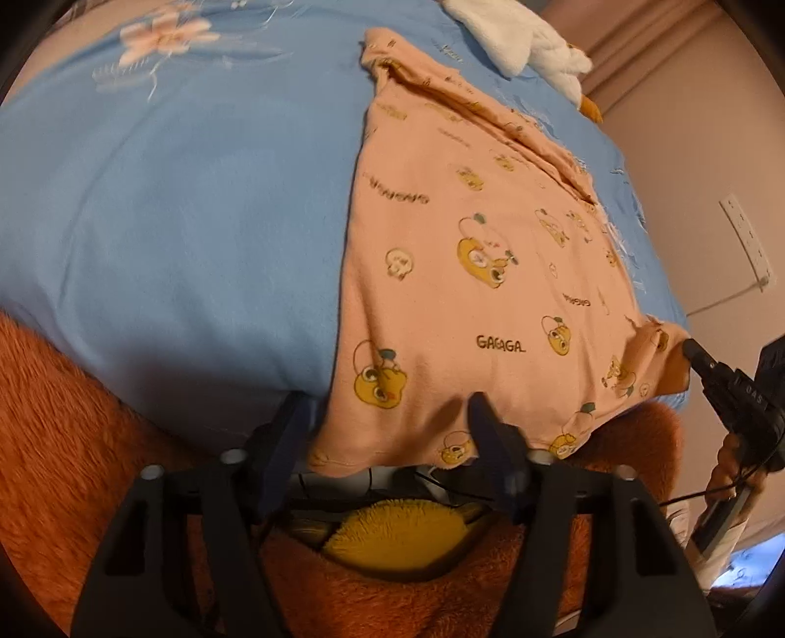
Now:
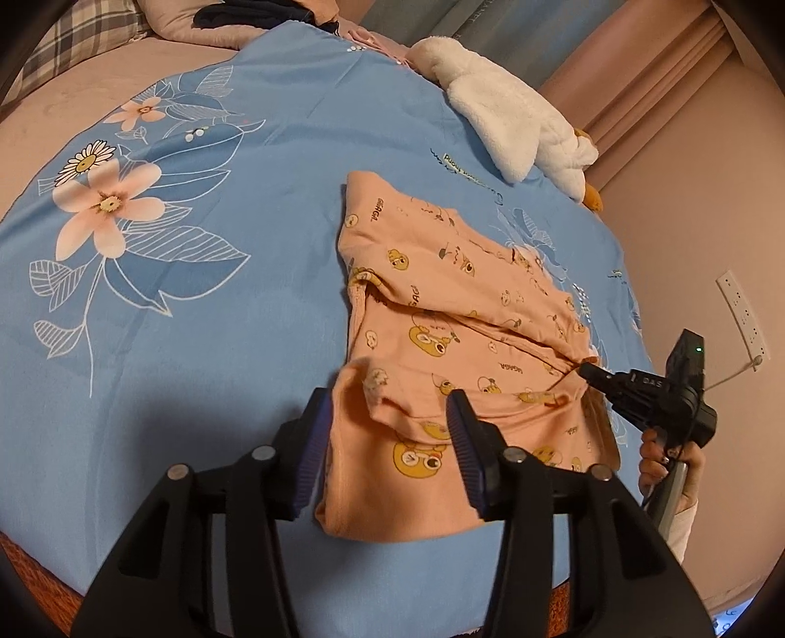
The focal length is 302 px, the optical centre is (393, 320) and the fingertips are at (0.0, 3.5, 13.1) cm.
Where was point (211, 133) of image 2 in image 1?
[251, 4]
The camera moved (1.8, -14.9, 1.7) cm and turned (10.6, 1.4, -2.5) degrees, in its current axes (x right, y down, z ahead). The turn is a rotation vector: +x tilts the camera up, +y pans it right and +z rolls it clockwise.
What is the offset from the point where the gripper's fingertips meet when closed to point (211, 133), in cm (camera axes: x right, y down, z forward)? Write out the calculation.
In image 1: (251, 4)
Lens distortion: too large to triangulate
Depth ≈ 19.5 cm
Right of the camera ≈ -16.4 cm
Down from the camera ≈ -16.8 cm
From the fingertips = (right, down, depth) - fingertips = (-16.4, -16.8, 19.5) - (0.0, 3.5, 13.1) = (-16.4, -20.3, 6.4) cm
Would closing now pinch that exact spot? no
